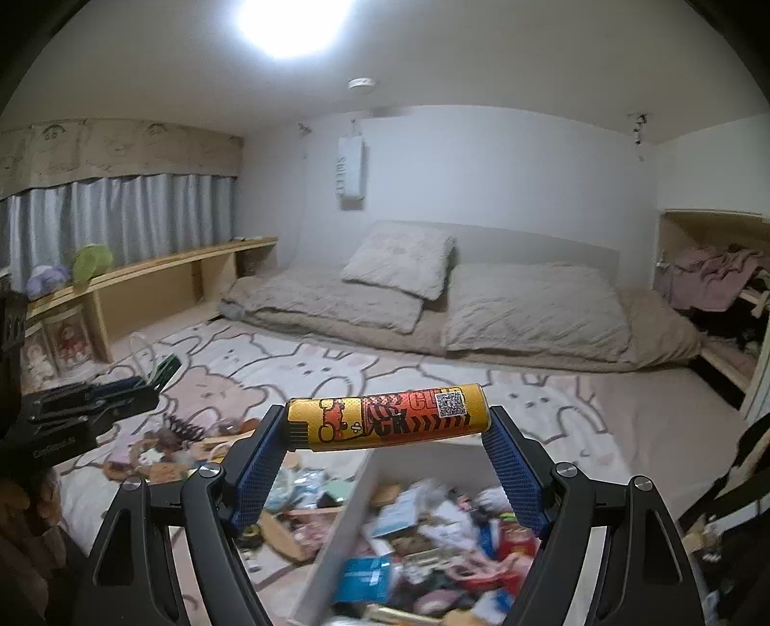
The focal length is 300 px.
How much is the width of the orange-yellow lighter? Give it in centimetres. The orange-yellow lighter measures 1.9 cm across.
Estimate the distance from the camera to the orange-yellow lighter. Give it in centimetres. Relative to the camera, the orange-yellow lighter sits at a depth of 10.2 cm.
